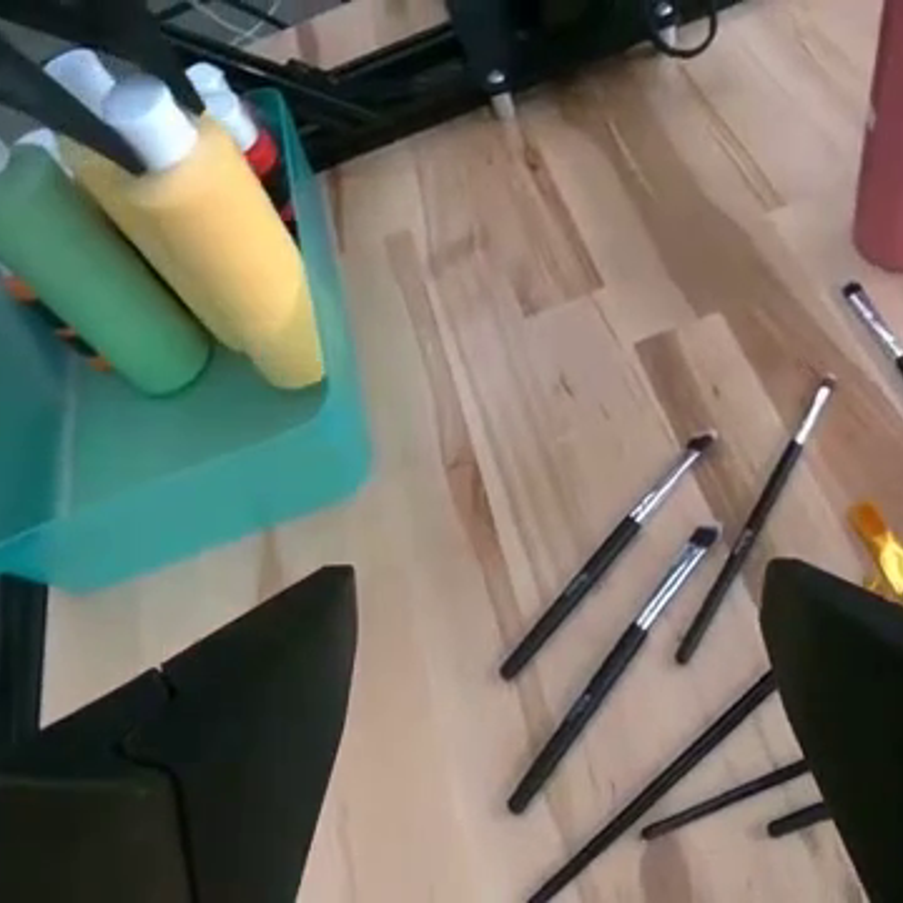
Input: Measured from the gripper's fingertips, which is farther: the green bottle located at column 81, row 277 or the yellow bottle located at column 219, row 239?
Output: the green bottle
Input: Seen in the photo, is the scattered brushes positioned left or right of the green bottle located at column 81, row 277?
Output: right
Input: Answer up or down. In the frame, which way is the scattered brushes from the green bottle located at column 81, row 277?
Output: down
Input: If the gripper were moved 320 mm forward, would its fingertips stop short of the scattered brushes? (yes/no)
Output: no
